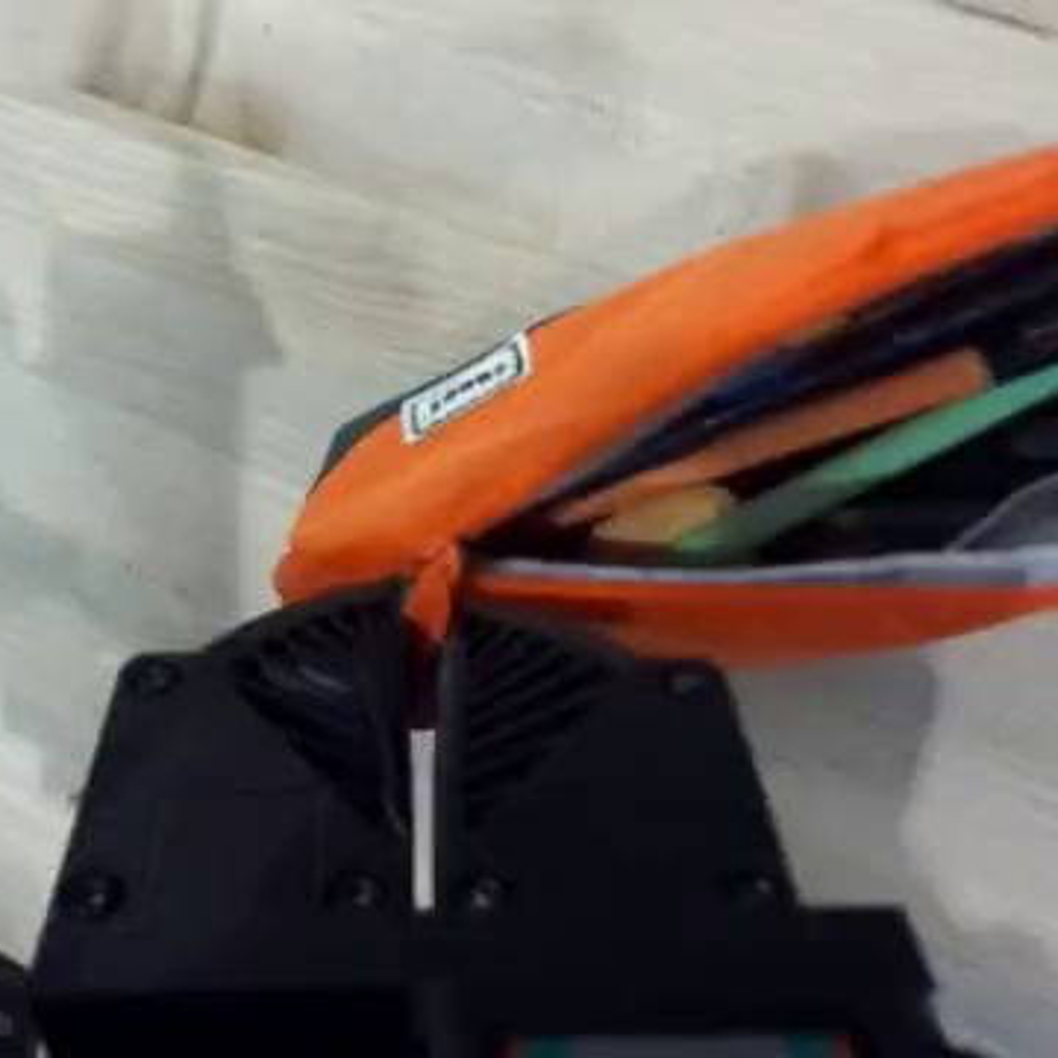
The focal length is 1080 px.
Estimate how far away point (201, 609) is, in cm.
34.8
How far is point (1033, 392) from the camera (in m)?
0.236
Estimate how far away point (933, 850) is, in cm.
29.2
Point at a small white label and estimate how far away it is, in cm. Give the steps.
Position in the image: (495, 371)
Opposite edges: (404, 425), (528, 352)
Size in the image = √((528 - 404)² + (425 - 352)²) = 144 px
Actual size ≈ 3.5 cm
Distance = focal length · actual size / size in the image = 1080 · 3.5 / 144 = 26.2 cm
